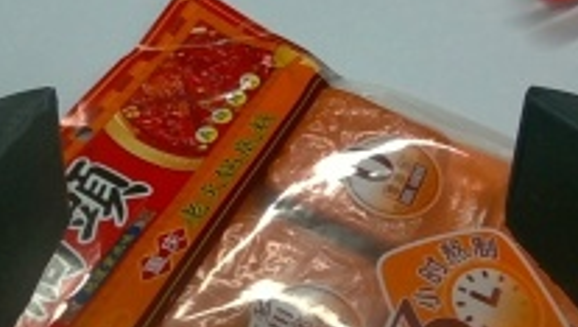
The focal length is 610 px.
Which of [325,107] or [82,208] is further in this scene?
[325,107]

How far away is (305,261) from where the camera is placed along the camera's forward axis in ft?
0.655

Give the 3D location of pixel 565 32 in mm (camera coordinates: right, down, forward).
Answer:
(138, -66, 311)

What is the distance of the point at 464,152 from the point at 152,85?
130mm

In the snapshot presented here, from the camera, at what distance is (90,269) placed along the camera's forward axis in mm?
201

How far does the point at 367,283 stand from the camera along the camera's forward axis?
19.6 centimetres

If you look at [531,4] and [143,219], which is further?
[531,4]

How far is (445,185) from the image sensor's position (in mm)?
222

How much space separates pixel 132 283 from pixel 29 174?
0.390 ft

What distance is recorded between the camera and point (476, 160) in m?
0.234

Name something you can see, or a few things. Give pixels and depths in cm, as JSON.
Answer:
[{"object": "bag", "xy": [358, 300], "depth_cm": 19.2}]

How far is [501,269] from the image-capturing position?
0.201 meters

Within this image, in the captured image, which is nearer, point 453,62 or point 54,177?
point 54,177

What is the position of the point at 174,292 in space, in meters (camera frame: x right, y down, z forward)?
(-0.036, 0.041, 0.191)

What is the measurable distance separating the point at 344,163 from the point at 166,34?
0.109 meters

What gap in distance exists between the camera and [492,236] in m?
0.209

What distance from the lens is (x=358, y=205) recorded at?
0.702 ft

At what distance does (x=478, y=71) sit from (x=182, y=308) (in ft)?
0.595
